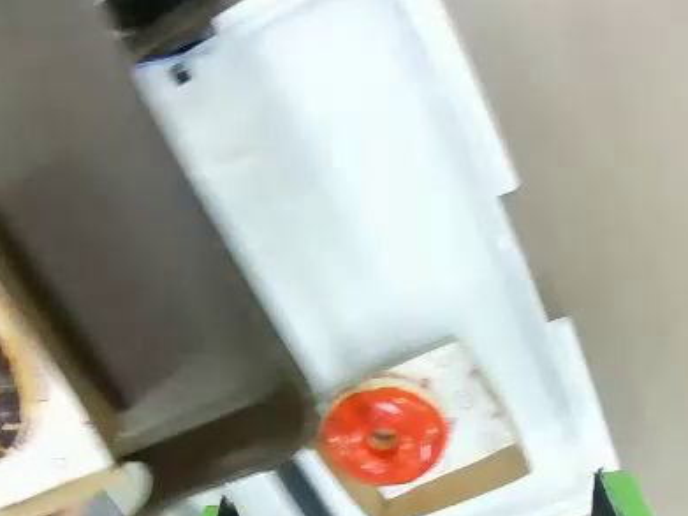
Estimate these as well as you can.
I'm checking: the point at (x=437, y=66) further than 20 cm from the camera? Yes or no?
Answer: Yes.
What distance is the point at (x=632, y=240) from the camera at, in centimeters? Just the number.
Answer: 41
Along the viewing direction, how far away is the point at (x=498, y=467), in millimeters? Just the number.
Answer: 468
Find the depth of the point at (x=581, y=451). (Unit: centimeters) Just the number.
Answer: 47
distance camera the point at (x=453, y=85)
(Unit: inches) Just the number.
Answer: 15
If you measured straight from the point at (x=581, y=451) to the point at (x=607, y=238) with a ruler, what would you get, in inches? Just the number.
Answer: 7
